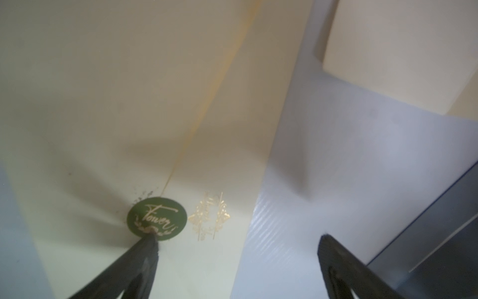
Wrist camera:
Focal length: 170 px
What planar move lines the claw up with the round green sticker located at 158,215, no forward motion in cm? Spell it out.
four centimetres left and two centimetres up
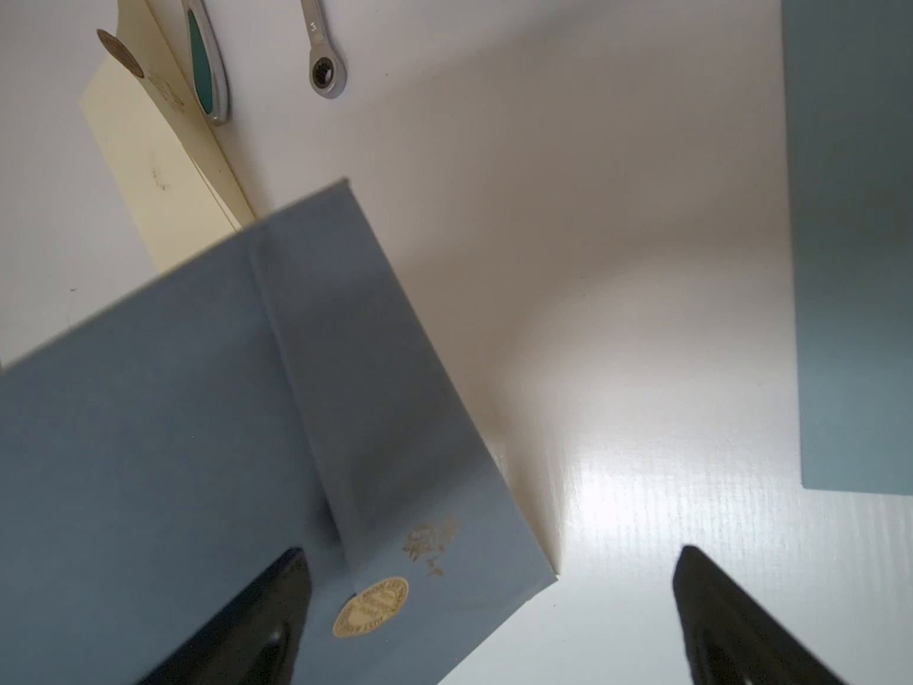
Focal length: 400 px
What planar move lines the claw up with the gold seal located at 377,604, no forward motion in cm? Spell it out.
four centimetres left and four centimetres down
